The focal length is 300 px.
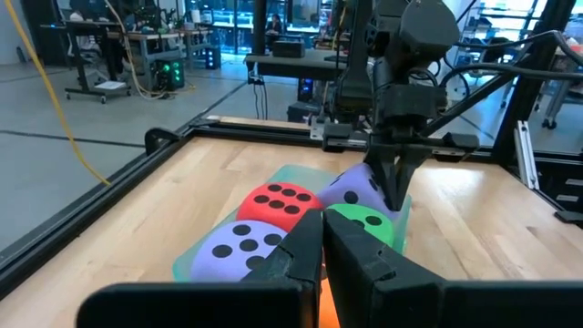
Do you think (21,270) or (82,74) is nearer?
(21,270)

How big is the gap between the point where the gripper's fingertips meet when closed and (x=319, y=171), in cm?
47.9

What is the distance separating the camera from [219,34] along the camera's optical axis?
16.476 ft

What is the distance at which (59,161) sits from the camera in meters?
2.273

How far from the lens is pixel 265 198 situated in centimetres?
33.2

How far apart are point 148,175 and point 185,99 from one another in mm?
3828

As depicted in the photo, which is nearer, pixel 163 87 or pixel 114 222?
pixel 114 222

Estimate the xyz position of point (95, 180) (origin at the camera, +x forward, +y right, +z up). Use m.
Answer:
(2.045, -1.390, -0.096)

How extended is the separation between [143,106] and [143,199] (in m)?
3.679

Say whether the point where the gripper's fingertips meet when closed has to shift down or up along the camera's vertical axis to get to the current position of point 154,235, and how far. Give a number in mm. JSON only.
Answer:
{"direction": "down", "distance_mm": 72}

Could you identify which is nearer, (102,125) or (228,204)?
(228,204)

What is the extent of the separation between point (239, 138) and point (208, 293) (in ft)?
2.270

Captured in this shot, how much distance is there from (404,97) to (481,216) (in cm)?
28.6

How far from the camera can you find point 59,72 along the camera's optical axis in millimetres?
4539

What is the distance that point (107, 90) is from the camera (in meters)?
3.745

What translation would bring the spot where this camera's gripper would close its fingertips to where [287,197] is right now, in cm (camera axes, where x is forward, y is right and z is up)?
(22.5, -1.7, -1.5)

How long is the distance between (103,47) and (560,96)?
224.88 inches

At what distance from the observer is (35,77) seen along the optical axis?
4520 millimetres

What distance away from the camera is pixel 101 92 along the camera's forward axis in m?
3.718

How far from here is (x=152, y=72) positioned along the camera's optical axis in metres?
4.094

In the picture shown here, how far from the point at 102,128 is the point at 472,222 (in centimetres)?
331.4

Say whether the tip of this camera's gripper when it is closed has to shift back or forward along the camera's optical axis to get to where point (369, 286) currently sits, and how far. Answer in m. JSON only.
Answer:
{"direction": "back", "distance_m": 0.049}

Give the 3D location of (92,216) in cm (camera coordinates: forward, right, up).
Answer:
(40.4, -27.8, -6.8)

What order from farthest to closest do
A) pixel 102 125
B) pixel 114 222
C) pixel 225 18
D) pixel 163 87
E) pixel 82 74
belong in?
1. pixel 225 18
2. pixel 163 87
3. pixel 82 74
4. pixel 102 125
5. pixel 114 222

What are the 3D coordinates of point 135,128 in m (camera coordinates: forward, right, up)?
(2.991, -1.618, 0.399)

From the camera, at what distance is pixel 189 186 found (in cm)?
50.6

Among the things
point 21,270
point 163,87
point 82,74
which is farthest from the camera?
point 163,87
